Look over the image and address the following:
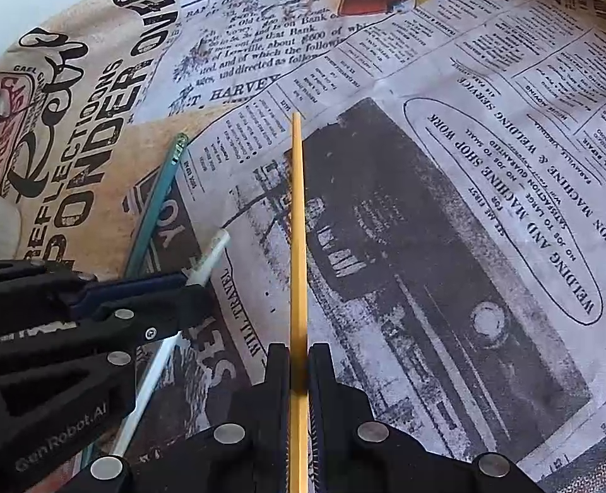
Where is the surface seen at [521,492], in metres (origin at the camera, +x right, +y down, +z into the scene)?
(0.042, 0.046, 0.055)

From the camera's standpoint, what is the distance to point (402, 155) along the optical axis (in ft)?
0.553

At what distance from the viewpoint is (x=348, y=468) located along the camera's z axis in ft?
0.230

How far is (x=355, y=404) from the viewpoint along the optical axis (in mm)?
89

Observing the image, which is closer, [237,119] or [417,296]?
[417,296]

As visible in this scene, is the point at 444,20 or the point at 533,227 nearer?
the point at 533,227

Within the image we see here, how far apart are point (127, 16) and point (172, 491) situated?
1.311 ft

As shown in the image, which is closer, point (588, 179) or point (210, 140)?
point (588, 179)

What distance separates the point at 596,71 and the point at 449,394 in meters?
0.191

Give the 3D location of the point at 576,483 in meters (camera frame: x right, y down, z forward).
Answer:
(0.099, 0.083, 0.094)

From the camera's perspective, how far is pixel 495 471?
61mm

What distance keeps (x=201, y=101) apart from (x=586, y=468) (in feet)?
0.908

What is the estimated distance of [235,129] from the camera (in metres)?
0.210

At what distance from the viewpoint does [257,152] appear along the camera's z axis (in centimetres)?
19.8

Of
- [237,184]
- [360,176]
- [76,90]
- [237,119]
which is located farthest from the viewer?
[76,90]

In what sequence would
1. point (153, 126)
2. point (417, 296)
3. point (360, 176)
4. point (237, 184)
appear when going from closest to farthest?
1. point (417, 296)
2. point (360, 176)
3. point (237, 184)
4. point (153, 126)

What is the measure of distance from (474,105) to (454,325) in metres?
0.107

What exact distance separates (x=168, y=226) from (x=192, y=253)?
0.026 metres

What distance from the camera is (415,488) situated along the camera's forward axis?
59 mm

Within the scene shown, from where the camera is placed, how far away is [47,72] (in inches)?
14.39

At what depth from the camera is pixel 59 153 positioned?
274mm

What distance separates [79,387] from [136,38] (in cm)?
35.1

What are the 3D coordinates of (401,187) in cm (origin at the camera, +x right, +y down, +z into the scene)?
(4.2, -2.5, 16.2)
